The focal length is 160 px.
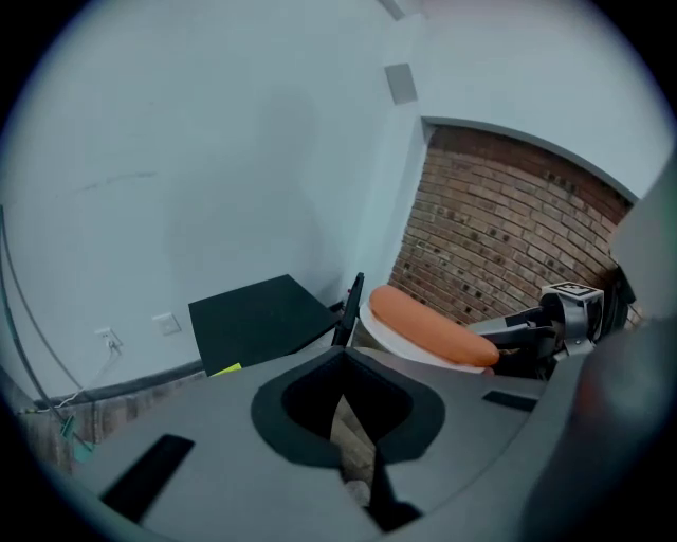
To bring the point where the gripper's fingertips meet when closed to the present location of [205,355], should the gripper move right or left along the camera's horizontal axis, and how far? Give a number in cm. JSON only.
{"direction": "left", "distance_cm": 35.8}

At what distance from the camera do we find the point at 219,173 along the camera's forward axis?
361 millimetres

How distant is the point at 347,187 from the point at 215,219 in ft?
1.980

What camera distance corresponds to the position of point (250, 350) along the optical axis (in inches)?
14.21

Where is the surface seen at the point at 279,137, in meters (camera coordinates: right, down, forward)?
(-0.209, -0.448, 0.427)

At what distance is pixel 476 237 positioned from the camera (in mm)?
730

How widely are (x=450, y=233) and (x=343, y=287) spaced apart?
0.787 metres

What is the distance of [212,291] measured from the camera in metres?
0.488

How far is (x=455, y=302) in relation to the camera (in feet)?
2.874

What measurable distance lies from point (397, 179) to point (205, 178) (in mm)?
854

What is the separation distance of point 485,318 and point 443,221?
2.114ft

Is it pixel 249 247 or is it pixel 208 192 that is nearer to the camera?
pixel 208 192

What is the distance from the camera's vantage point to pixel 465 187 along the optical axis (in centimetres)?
70.4

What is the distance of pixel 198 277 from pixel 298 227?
0.434m

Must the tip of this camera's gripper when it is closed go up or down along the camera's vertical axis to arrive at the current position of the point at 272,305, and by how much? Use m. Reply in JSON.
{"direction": "down", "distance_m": 0.073}

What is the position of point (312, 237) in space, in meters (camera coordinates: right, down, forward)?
(-0.138, -0.152, 0.742)

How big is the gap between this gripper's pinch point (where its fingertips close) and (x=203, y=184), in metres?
0.558

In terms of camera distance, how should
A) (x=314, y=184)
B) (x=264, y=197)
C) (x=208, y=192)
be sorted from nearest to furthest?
(x=208, y=192) < (x=264, y=197) < (x=314, y=184)

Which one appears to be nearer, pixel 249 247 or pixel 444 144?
pixel 249 247

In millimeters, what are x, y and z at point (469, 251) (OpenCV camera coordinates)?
(734, -104, 773)

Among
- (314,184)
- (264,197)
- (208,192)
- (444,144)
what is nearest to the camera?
(208,192)

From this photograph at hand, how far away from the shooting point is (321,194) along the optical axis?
662mm

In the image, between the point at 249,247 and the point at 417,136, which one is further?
the point at 417,136

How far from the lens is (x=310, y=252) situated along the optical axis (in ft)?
2.542

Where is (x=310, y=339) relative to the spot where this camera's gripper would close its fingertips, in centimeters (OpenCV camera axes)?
(-10.1, 15.5, 33.7)

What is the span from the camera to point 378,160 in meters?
0.805

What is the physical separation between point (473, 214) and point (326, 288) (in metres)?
0.981
